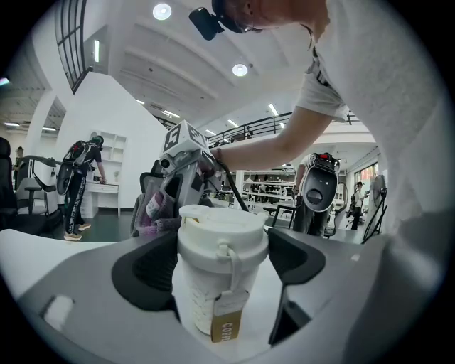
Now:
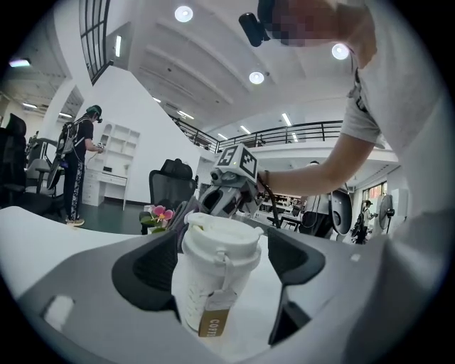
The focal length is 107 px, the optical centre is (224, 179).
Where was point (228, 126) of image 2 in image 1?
[215, 122]
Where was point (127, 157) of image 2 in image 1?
[116, 163]
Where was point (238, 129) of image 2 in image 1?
[226, 123]
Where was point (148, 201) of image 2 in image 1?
hidden
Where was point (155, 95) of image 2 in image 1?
[138, 97]
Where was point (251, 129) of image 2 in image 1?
[239, 122]
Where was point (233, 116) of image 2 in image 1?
[219, 111]
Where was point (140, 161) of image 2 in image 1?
[129, 166]
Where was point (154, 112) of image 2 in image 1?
[139, 115]
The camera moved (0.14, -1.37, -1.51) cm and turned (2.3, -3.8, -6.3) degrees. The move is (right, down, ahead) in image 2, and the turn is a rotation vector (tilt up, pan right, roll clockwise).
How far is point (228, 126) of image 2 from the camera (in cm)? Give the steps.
Same point in image 1: (215, 122)
Lens distortion: too large to triangulate
Depth by eye ~ 733.4 cm
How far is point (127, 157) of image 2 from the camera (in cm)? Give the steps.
Same point in image 1: (116, 163)
Lens distortion: too large to triangulate
Depth by eye ~ 209.8 cm
